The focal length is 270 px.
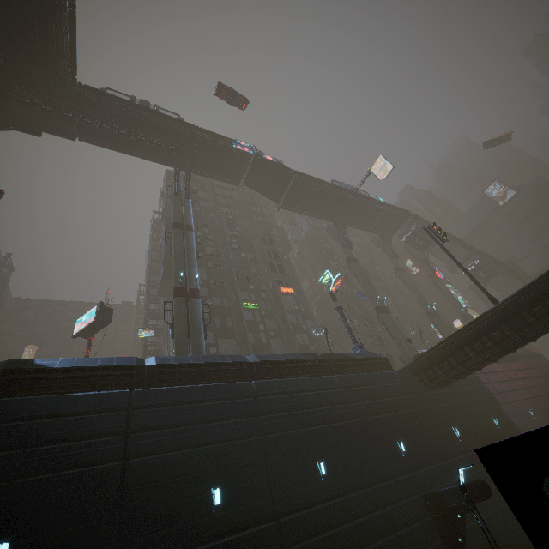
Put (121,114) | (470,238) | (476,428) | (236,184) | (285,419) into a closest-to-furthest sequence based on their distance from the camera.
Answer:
1. (285,419)
2. (476,428)
3. (121,114)
4. (236,184)
5. (470,238)

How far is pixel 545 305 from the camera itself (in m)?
15.5

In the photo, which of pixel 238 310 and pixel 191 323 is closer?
pixel 191 323

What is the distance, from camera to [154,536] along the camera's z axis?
9.85 meters

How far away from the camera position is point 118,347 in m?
70.2

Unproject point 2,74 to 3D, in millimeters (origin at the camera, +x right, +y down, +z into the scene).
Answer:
(-24603, -18094, 24797)

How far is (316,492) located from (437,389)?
45.0 feet

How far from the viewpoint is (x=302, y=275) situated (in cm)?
5572

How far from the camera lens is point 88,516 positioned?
9.50 metres

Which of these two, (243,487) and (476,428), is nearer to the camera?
(243,487)

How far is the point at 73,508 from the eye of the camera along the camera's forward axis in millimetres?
9484

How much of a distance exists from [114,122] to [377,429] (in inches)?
1446

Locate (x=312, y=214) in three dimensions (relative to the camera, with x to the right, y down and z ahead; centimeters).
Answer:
(584, -912, 4200)

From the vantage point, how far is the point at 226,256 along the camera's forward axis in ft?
125

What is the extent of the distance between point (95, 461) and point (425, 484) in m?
16.9

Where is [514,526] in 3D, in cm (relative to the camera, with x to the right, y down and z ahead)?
(1436, 1508, 1644)

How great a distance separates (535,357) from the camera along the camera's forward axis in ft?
115

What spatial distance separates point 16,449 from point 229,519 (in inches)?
328

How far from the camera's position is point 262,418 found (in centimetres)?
1420

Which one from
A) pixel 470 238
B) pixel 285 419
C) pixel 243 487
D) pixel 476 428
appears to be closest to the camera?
pixel 243 487

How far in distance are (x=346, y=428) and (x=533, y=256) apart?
76.4m

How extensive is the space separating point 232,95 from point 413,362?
120ft

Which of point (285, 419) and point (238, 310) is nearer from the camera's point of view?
point (285, 419)
